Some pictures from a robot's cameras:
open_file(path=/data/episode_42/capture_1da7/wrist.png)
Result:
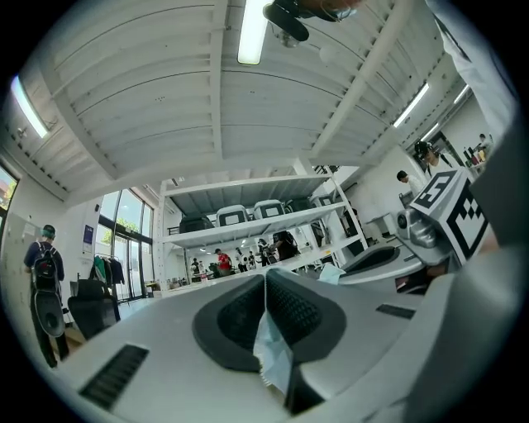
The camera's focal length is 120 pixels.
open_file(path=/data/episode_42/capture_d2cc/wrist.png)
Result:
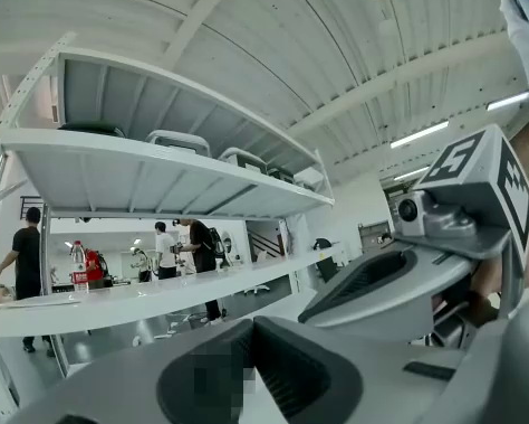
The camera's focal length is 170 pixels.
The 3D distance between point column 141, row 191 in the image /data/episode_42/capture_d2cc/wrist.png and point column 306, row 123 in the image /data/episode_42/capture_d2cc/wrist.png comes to 241 cm.
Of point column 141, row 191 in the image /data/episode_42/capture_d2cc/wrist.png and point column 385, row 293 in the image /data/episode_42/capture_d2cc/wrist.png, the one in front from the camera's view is point column 385, row 293 in the image /data/episode_42/capture_d2cc/wrist.png.
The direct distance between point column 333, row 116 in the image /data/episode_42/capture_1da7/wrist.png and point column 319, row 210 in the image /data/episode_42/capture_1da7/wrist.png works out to 181 cm.
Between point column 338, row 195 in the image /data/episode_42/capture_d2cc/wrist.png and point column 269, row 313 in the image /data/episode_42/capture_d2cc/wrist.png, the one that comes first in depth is point column 269, row 313 in the image /data/episode_42/capture_d2cc/wrist.png.
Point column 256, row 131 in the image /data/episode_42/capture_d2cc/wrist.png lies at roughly 105 cm from the camera.
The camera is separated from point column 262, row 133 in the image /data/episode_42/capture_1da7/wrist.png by 184 cm.
